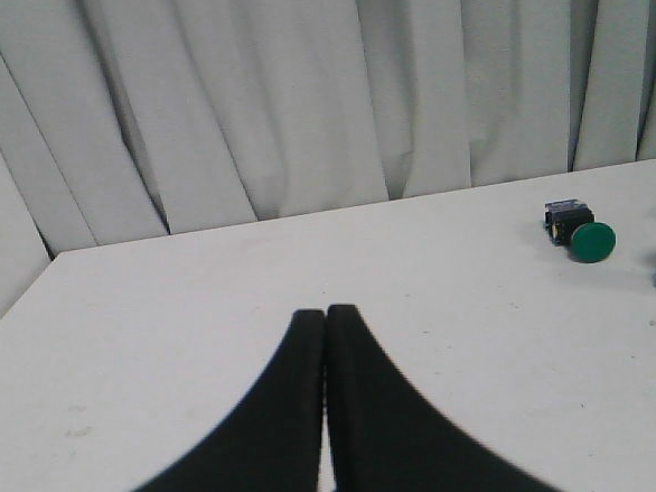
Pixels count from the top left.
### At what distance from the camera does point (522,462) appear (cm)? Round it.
34

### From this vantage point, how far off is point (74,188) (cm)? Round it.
67

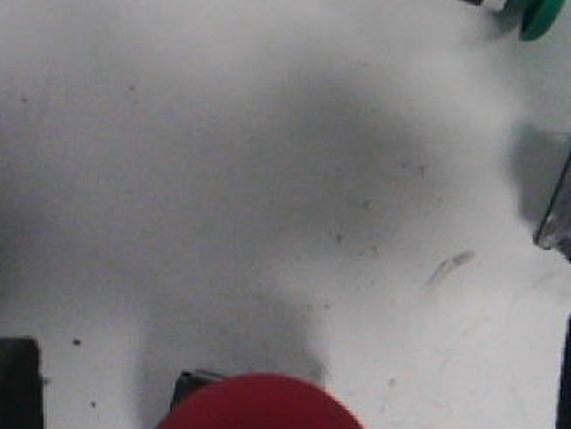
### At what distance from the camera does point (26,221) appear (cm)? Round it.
21

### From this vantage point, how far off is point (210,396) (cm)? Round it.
13

